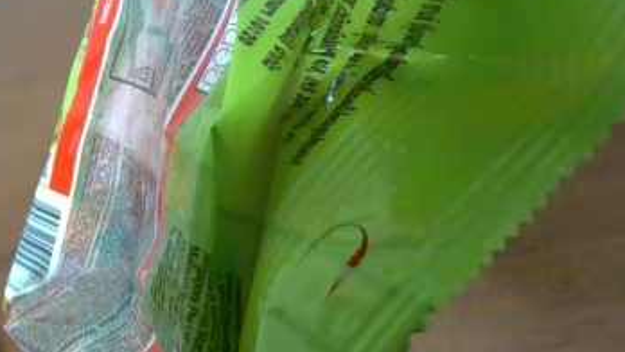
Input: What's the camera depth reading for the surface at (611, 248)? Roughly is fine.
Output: Close to 17 centimeters.
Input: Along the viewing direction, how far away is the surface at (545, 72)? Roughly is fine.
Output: It's about 7 centimeters away.
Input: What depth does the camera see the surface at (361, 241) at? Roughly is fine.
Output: I'd say 7 centimeters.
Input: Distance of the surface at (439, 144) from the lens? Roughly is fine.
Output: That's 7 centimeters.
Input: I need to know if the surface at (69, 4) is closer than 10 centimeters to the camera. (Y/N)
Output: N
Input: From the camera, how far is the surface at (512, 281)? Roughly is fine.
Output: 18 centimeters, roughly.
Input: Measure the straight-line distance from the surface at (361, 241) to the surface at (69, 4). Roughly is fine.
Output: It comes to 22 centimeters.
